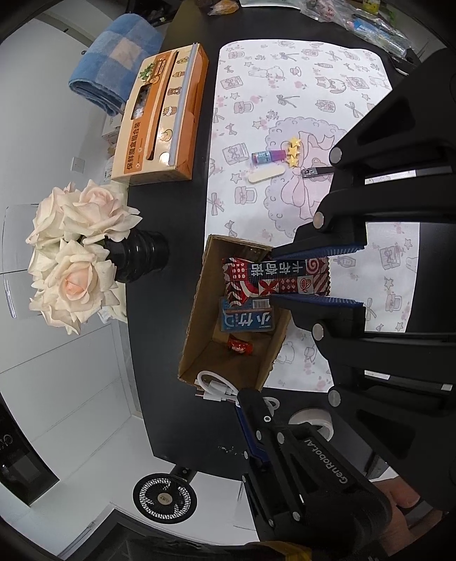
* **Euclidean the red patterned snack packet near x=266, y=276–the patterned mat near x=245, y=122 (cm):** 34.8
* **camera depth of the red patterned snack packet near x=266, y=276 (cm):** 11.7
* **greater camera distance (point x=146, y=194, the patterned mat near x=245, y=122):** point x=146, y=194
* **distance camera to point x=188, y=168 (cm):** 33.7
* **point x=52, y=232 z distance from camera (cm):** 19.4
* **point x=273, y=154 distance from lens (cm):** 30.0
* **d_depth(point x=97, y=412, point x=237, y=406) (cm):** 91.5
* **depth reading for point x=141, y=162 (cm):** 30.6
